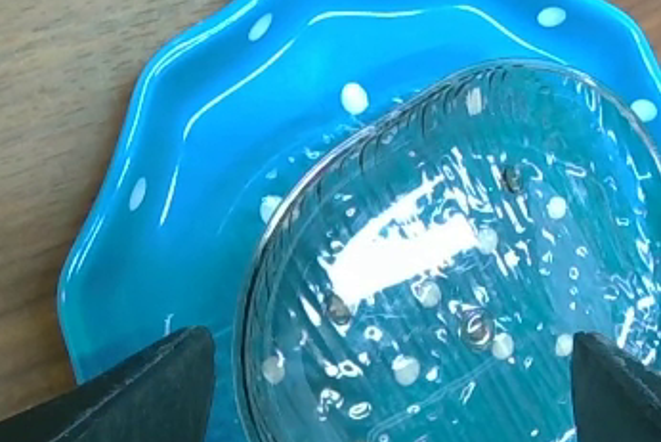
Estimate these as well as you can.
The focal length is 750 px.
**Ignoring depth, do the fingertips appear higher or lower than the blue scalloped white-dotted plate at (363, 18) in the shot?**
lower

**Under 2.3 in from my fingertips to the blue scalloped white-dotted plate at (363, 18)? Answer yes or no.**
no

